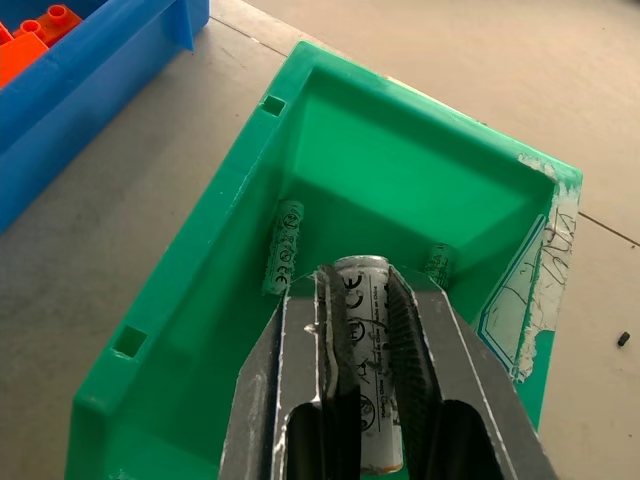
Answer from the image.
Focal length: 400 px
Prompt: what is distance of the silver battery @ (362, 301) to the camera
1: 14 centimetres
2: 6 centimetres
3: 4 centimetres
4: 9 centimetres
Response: 4: 9 centimetres

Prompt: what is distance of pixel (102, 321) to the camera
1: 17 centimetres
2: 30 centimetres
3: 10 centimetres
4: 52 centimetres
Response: 1: 17 centimetres

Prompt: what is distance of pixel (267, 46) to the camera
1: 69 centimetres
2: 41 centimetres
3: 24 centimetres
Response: 3: 24 centimetres

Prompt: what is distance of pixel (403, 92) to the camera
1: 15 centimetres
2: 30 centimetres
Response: 1: 15 centimetres

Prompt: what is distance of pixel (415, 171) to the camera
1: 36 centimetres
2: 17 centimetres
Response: 2: 17 centimetres

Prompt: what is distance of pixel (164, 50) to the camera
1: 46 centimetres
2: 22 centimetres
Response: 2: 22 centimetres

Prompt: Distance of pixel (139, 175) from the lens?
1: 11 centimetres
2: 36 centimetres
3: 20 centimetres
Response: 3: 20 centimetres

